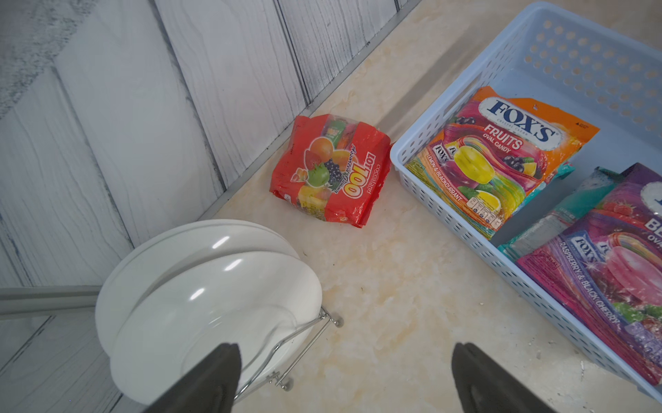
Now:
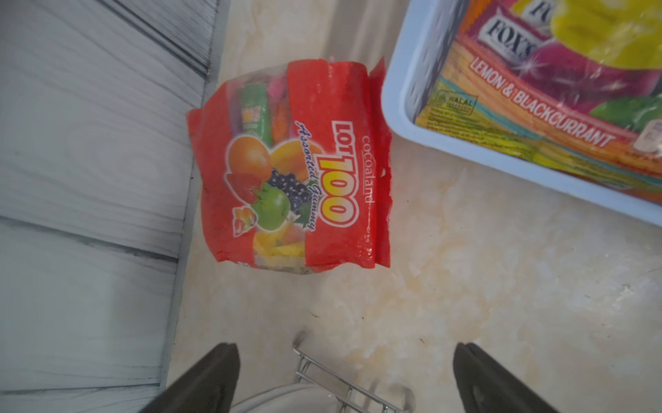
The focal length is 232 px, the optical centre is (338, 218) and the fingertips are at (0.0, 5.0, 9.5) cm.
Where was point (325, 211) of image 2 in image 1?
[345, 188]
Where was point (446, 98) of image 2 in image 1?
[415, 163]
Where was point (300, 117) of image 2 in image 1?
[354, 143]
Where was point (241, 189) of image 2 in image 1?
[309, 160]
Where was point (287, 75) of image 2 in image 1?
[357, 125]
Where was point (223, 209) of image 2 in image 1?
[292, 165]
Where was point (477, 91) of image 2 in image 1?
[426, 165]
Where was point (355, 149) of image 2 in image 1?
[372, 167]
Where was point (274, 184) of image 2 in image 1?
[326, 166]
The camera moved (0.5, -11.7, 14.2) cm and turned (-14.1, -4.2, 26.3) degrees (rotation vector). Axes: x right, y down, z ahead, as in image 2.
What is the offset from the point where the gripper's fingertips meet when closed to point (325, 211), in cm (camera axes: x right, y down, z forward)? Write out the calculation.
Same point in image 1: (345, 188)
Lens distortion: small
With the camera's turn undone = (345, 188) rotated by (14.1, 4.2, -26.3) degrees = (334, 125)
Shift in y = 125 − 211 = -86 px
Pixels from centre = 125 − 218 = -93 px
Depth = (focal length × move down − pixels from centre × move ahead) / shift = (232 × (-11.7) − (-93) × 14.2) / (-86) = (-2714.4 − (-1320.6)) / (-86) = -1393.8 / (-86) = 16.2 cm
Right of the camera = (x − centre x) × depth / focal length = (325 − 338) × 16.2 / 232 = -0.9 cm
Down from the camera = (y − centre y) × depth / focal length = (211 − 218) × 16.2 / 232 = -0.5 cm
Offset = (right, down, depth) − fingertips = (-0.9, -0.5, 16.2) − (0.0, 5.0, 9.5) = (-0.9, -5.5, 6.7) cm
Is that point where the fingertips would close? no
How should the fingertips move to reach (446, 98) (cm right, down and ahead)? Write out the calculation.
Same point in image 1: (415, 163)
Lens distortion: small
With the camera's turn undone = (415, 163) rotated by (14.1, 4.2, -26.3) degrees = (393, 59)
Shift in x = 393 − 446 = -53 px
Pixels from centre = 393 − 338 = 55 px
Depth = (focal length × move right − pixels from centre × move ahead) / shift = (232 × 0.5 − 55 × 14.2) / (-53) = (116 − 781) / (-53) = -665 / (-53) = 12.5 cm
Right of the camera ≈ 5.8 cm
Down from the camera ≈ -6.1 cm
Offset = (right, down, depth) − fingertips = (5.8, -6.1, 12.5) − (0.0, 5.0, 9.5) = (5.8, -11.1, 3.0) cm
Is that point where the fingertips would close? no
